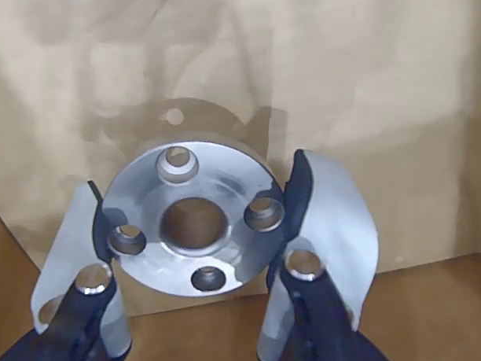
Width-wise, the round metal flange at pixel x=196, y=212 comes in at 5 centimeters.
